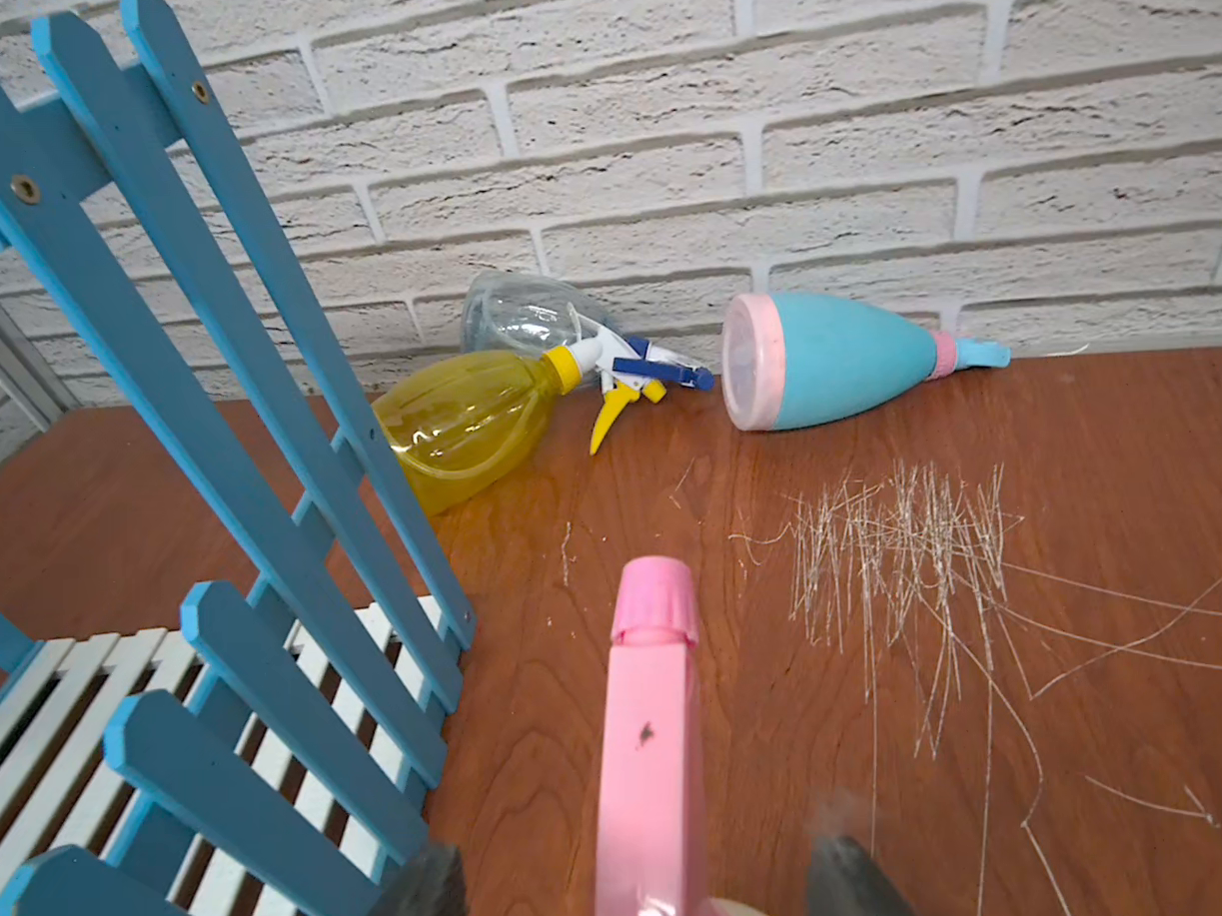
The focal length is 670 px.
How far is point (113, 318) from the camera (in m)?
0.184
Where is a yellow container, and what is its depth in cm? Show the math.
Location: (466, 417)
Endpoints: (459, 356), (516, 466)
Size in the image = sqrt((516 - 459)**2 + (466 - 356)**2) = 124 px
Physical size ~ 8.5 cm
Depth = focal length * physical size / size in the image = 670 * 8.5 / 124 = 45.9 cm
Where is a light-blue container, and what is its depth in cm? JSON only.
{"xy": [818, 354], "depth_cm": 41.9}
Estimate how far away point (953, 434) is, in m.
0.460
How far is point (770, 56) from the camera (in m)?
0.432
